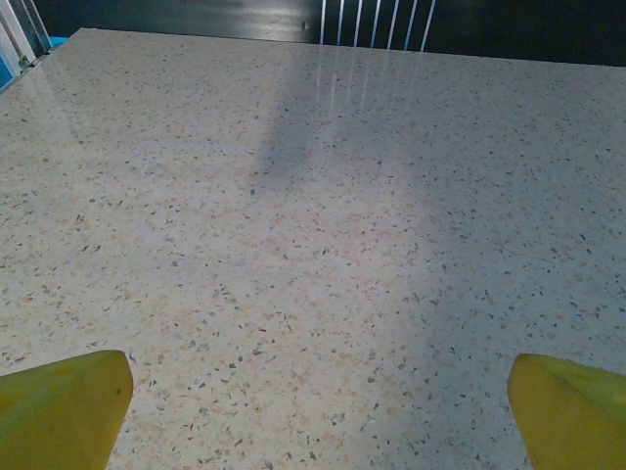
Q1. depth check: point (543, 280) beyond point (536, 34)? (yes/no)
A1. no

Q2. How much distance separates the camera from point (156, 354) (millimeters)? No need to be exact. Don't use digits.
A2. one hundred seventy-two millimetres

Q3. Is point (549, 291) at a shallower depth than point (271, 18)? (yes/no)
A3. yes

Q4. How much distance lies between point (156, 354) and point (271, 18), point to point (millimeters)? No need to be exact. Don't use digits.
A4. three hundred seventy-three millimetres

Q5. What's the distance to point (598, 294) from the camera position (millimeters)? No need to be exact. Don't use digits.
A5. two hundred eight millimetres

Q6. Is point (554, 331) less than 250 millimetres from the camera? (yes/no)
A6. yes

